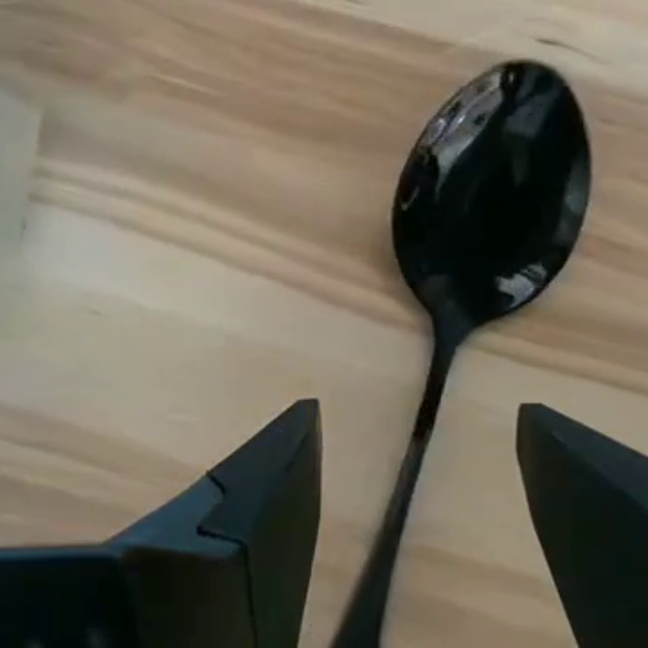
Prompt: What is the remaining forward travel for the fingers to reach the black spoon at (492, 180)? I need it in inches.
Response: about 1.2 in

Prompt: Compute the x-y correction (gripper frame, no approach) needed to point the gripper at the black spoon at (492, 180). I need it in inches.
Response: right: 0.5 in / up: 1.6 in

